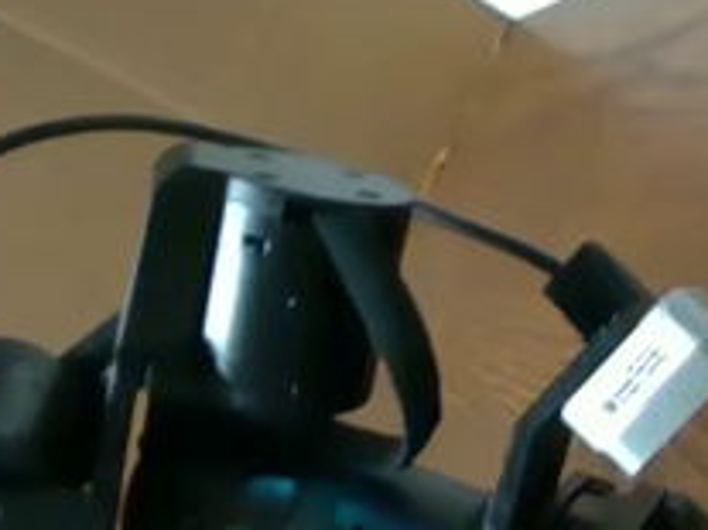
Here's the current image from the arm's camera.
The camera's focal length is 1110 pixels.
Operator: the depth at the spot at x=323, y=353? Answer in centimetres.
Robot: 28.1 cm from the camera.
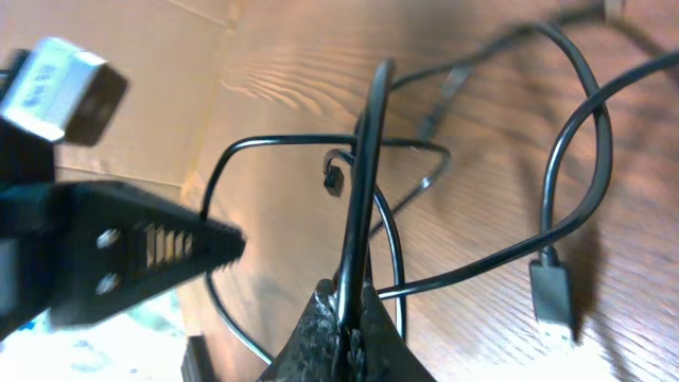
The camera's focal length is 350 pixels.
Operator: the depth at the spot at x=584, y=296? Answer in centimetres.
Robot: 14.7 cm from the camera.
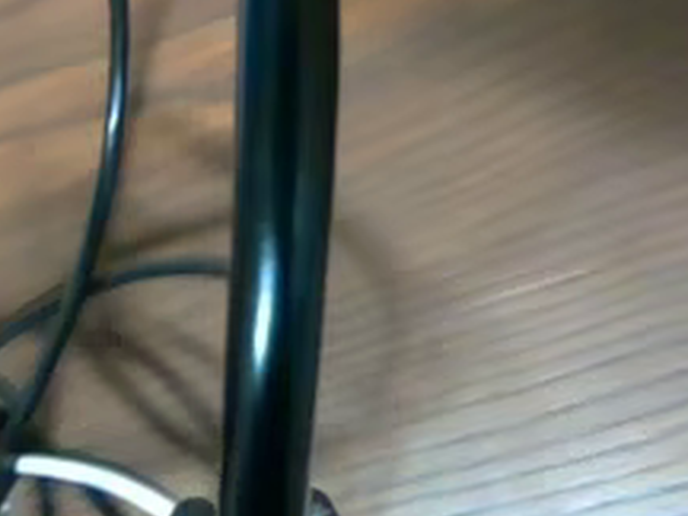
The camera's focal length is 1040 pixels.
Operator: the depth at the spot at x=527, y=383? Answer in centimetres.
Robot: 21.9 cm from the camera.
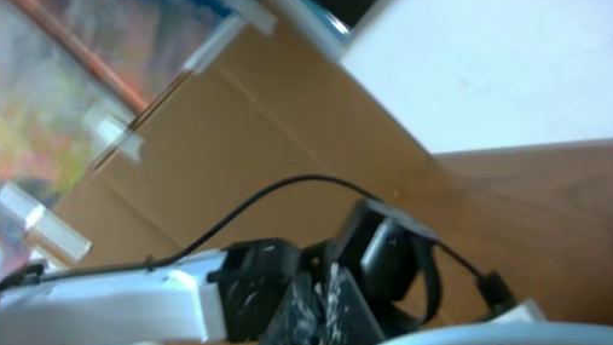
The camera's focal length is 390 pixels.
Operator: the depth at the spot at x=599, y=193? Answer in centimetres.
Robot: 48.7 cm from the camera.
